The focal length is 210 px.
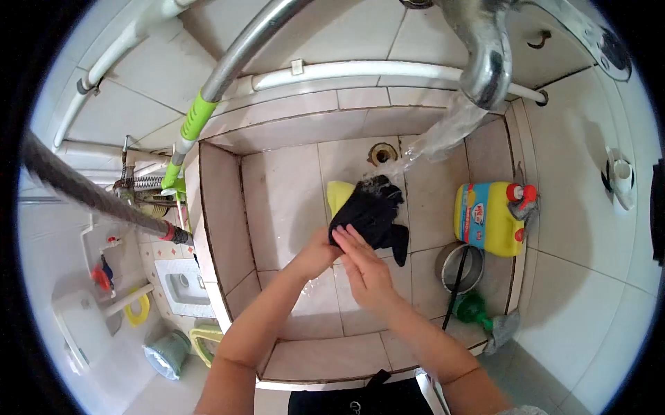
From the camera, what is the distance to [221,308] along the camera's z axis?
333mm

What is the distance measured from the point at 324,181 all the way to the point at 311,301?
499mm

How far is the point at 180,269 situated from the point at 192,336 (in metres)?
0.450

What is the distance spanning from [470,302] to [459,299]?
0.036 meters

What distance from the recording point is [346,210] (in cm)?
34.0

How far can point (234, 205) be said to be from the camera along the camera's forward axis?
0.448 meters

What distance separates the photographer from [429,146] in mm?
495

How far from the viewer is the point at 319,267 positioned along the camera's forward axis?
312 millimetres

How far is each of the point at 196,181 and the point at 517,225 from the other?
583 mm

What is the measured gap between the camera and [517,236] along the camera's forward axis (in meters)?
0.291

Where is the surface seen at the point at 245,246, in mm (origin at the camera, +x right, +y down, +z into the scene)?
(-237, 79, 473)

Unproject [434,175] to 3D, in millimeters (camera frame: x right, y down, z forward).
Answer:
(232, -98, 506)

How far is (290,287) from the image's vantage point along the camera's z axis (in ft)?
0.964

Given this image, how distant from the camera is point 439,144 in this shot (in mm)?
493

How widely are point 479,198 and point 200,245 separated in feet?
1.869

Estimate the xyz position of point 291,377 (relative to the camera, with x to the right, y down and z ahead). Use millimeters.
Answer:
(-121, 380, 373)

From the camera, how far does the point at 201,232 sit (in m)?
0.317
